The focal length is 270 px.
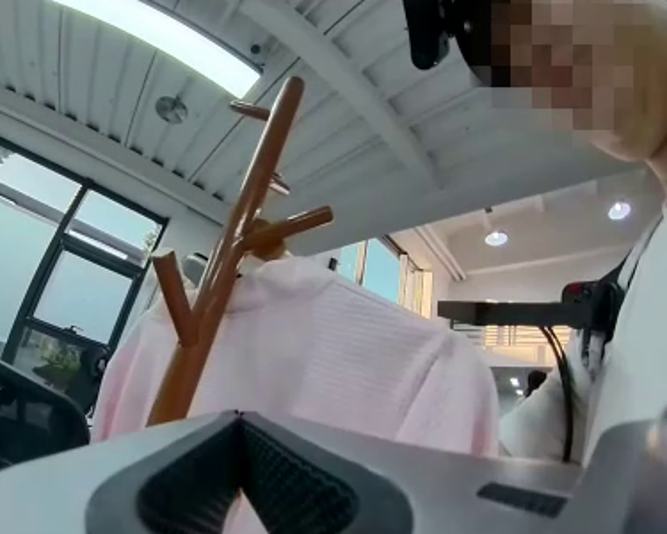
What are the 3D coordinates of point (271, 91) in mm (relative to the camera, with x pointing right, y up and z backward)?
(-315, 1092, -1501)

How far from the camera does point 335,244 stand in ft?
8.580

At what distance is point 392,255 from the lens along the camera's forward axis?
20.175 ft

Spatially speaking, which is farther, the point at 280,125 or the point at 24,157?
the point at 24,157

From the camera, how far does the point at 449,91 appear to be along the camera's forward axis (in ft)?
4.719

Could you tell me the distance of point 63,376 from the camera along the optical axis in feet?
4.857

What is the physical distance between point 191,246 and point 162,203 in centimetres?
52.8

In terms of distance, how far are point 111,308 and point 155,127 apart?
1726 mm

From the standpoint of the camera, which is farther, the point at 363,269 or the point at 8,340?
the point at 363,269

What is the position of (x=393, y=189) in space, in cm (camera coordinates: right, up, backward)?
(47.6, 58.8, -213.7)

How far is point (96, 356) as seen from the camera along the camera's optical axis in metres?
1.059

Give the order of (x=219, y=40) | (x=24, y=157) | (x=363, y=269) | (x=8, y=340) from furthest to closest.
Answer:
1. (x=363, y=269)
2. (x=24, y=157)
3. (x=8, y=340)
4. (x=219, y=40)

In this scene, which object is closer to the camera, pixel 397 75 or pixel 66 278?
pixel 397 75

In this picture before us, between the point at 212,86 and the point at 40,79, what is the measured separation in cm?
152.6

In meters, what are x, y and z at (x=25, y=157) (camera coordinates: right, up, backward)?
(-2.698, 1.159, -1.341)

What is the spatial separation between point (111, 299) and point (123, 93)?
1842 millimetres

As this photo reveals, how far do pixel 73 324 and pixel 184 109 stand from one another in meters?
2.125

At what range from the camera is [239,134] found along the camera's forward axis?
1.814 metres

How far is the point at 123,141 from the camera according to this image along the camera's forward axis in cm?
181.4

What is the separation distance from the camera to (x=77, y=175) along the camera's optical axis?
5.690ft

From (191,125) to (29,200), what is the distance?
1.731 meters

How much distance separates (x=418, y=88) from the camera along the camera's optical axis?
57.08 inches

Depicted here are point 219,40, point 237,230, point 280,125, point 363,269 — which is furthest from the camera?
point 363,269
